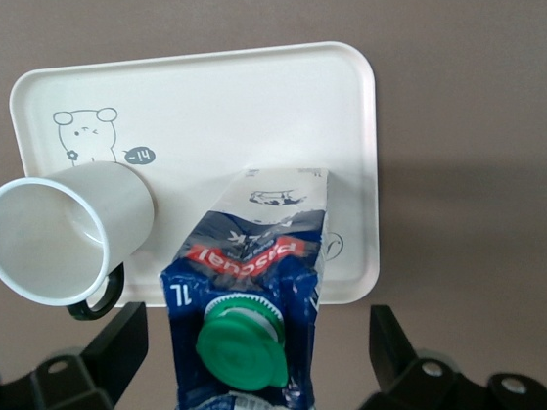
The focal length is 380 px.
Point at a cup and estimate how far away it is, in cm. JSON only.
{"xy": [60, 233], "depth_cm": 32.3}
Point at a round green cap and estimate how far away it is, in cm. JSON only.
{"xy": [242, 334], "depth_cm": 12.9}
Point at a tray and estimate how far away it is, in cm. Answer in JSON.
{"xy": [190, 120], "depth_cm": 32.1}
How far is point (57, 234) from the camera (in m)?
0.32
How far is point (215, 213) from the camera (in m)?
0.22
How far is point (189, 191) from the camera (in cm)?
33.5
